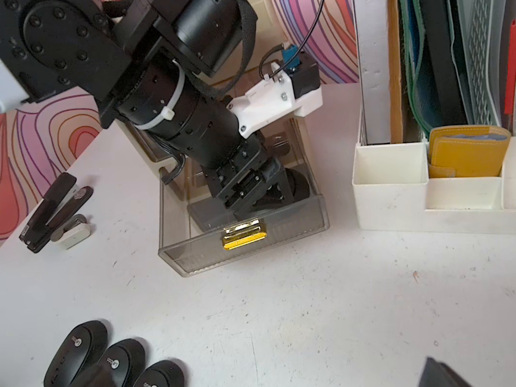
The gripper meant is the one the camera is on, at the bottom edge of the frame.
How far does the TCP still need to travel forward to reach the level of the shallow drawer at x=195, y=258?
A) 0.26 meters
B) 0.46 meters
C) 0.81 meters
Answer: A) 0.26 meters
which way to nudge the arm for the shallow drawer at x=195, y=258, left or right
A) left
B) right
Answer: A) left
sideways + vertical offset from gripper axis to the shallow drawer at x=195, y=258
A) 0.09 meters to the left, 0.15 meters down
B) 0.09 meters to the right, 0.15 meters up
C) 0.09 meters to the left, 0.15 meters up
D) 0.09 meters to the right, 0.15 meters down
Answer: A) 0.09 meters to the left, 0.15 meters down
